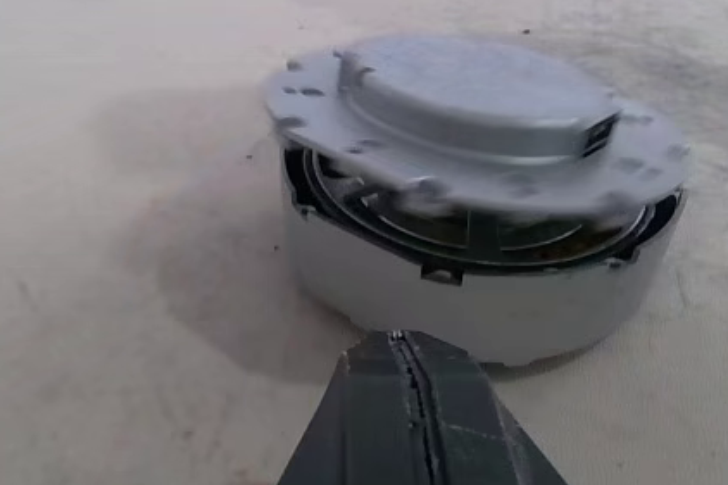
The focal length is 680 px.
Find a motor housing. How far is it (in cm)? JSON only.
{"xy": [475, 296], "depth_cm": 11.1}
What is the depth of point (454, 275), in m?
0.108
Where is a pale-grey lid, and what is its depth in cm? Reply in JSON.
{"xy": [475, 106], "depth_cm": 11.2}
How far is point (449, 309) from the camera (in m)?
0.114
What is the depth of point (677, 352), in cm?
13.0
